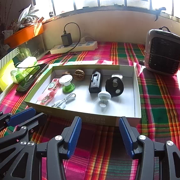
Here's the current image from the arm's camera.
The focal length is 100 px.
Operator: Tell me the distance between the camera and the pink clip at 46,97.
Robot: 202 millimetres
Operator: Can you tell how far the small heater at 164,51 is from the camera?
Robot: 197 millimetres
Operator: Report the depth value at the dark phone at 32,78.
Robot: 290 millimetres
